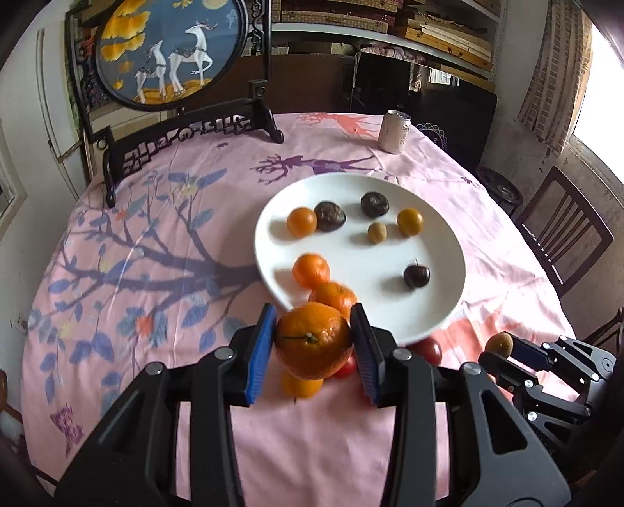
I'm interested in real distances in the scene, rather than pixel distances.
Going straight from point 190,262 to point 236,287 covers 71 millimeters.
distance from point 341,421 to point 229,168 is roughly 409 millimeters
Between point 236,287 and point 444,370, the greater distance from the camera belongs to point 236,287.
The vector from point 240,279 to point 312,96 has a length of 1073 millimeters.
Relative to the camera, point 229,168 sits at a depth of 395 millimeters.
Looking at point 312,96 and point 341,421, the one further back is point 312,96.
The distance from the camera to point 190,262 comes out to 265 millimeters.
